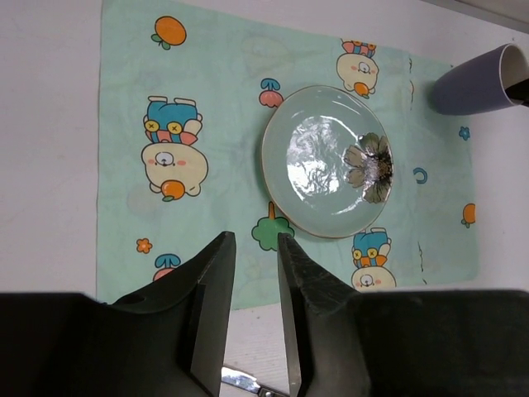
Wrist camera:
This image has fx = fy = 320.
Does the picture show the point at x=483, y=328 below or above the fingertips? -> Below
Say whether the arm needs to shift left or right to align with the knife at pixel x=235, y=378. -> Left
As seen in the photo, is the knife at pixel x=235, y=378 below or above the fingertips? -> Below
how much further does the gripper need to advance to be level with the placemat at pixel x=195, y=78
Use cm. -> 27.3 cm
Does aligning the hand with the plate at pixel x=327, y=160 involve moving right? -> Yep
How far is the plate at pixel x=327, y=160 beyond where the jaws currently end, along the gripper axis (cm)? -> 23.6 cm
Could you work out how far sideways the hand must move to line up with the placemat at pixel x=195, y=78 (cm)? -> 7.8 cm to the left
